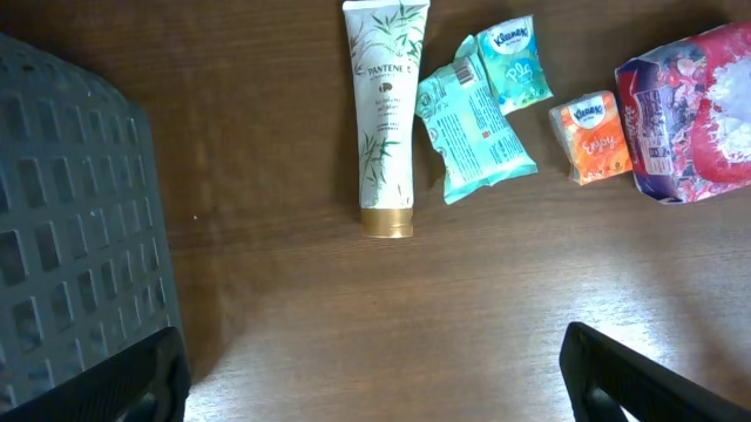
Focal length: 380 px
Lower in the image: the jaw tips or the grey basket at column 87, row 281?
The jaw tips are lower in the image.
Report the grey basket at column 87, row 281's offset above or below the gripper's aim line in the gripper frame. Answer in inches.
Move 3.0 in down.
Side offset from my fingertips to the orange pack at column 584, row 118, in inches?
Around 7.3 in right.
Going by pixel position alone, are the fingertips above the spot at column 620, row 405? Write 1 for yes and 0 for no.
1.
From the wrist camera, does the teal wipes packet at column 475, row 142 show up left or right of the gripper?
Should be right.
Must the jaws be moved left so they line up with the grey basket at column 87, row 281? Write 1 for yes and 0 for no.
1
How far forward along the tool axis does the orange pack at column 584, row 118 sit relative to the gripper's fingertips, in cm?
26.9 cm ahead.
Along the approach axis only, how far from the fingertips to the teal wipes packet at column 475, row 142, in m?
The teal wipes packet at column 475, row 142: 0.250 m.
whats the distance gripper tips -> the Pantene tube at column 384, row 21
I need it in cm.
About 30.7 cm.
